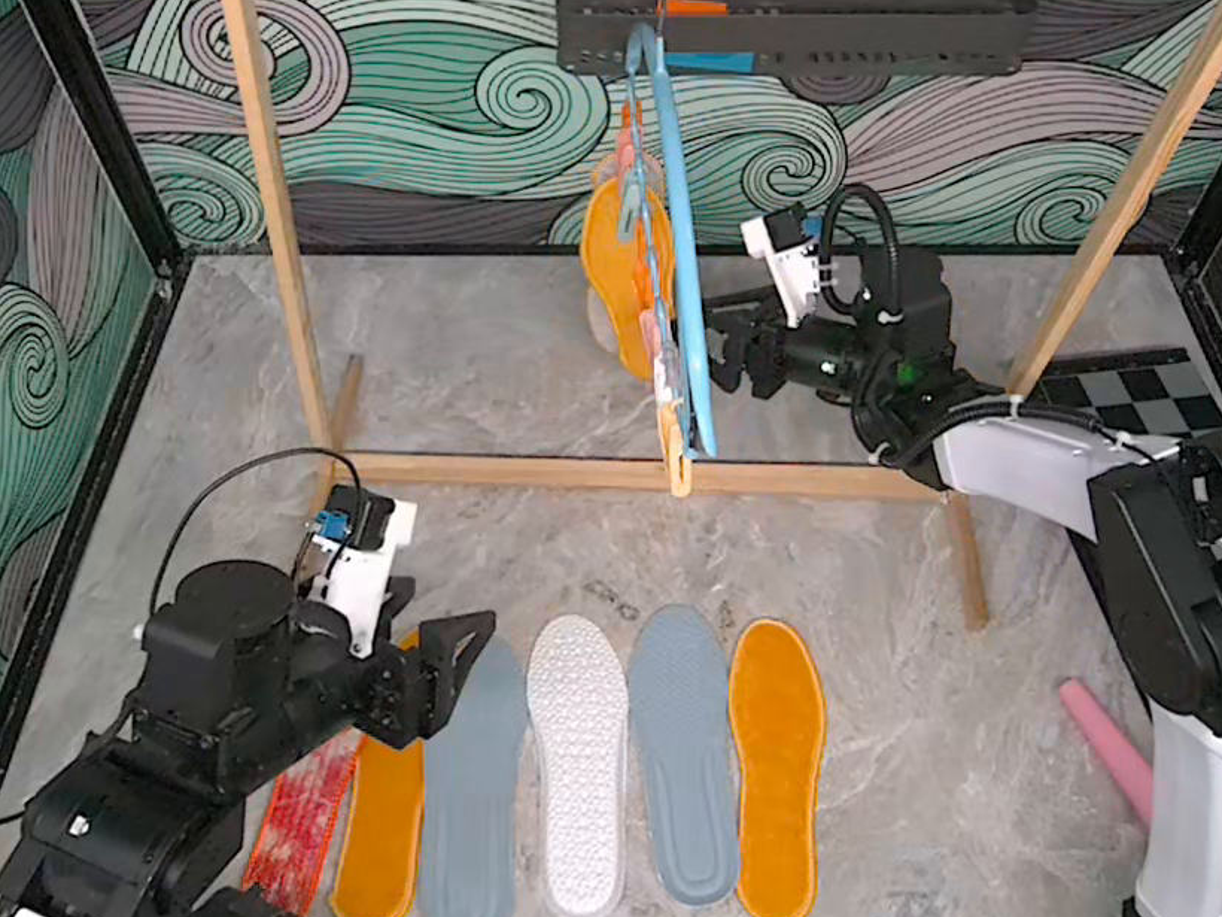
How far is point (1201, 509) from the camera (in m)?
0.597
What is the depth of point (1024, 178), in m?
1.209
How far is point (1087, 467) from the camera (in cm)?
60.4
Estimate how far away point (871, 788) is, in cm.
86.3
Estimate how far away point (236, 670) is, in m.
0.528
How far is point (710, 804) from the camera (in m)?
0.843
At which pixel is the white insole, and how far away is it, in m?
(578, 698), 0.897 m
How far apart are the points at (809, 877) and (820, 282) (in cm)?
45.2
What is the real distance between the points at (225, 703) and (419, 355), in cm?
64.6
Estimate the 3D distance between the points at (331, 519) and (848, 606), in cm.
52.5
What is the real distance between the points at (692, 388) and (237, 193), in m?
0.823
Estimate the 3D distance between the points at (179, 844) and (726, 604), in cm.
55.5
